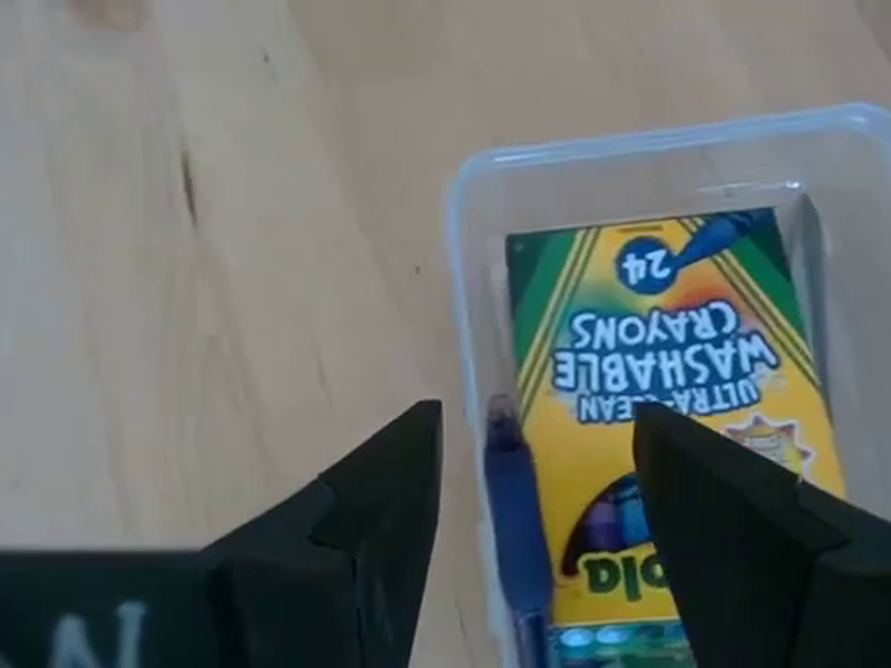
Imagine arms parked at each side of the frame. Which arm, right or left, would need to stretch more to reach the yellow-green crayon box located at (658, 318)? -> left
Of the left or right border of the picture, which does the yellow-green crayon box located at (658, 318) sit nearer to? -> right
